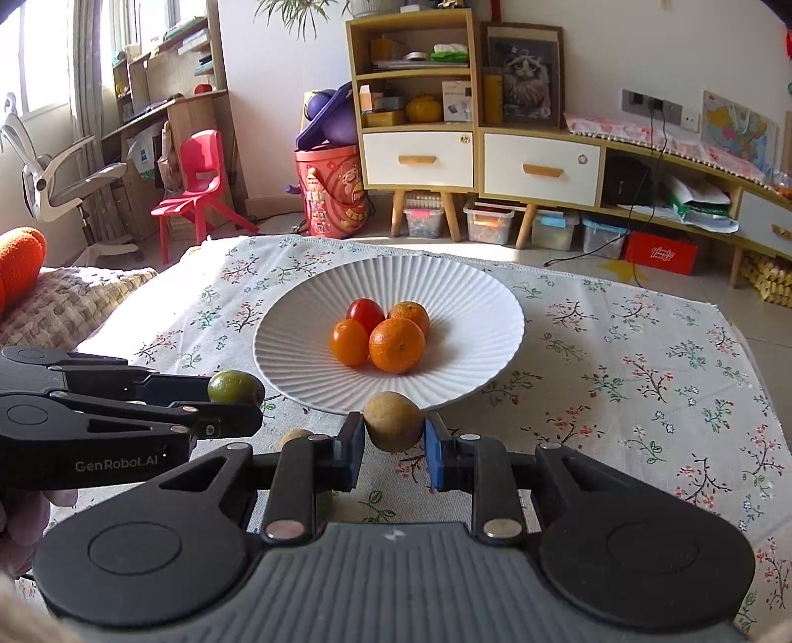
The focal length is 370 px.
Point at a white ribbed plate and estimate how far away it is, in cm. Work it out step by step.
Pixel: (476, 318)
Edges: (254, 340), (524, 326)
Span in the image = √((524 − 254)² + (340 − 326)²) = 270 px
Actual span ≈ 20.3 cm
Depth = focal length × actual span / span in the image = 370 × 20.3 / 270 = 27.8 cm
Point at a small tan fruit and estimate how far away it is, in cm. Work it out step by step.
Pixel: (394, 420)
Edges: (386, 391), (403, 451)
Span in the image = √((403 − 386)² + (451 − 391)²) = 62 px
Actual span ≈ 2.3 cm
Depth = focal length × actual span / span in the image = 370 × 2.3 / 62 = 13.7 cm
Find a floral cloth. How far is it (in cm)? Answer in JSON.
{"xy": [642, 380], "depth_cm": 26.0}
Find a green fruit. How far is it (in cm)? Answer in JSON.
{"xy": [229, 387], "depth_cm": 18.1}
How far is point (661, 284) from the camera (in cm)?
94.8
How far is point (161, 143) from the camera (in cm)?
127.9
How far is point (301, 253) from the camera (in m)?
0.460
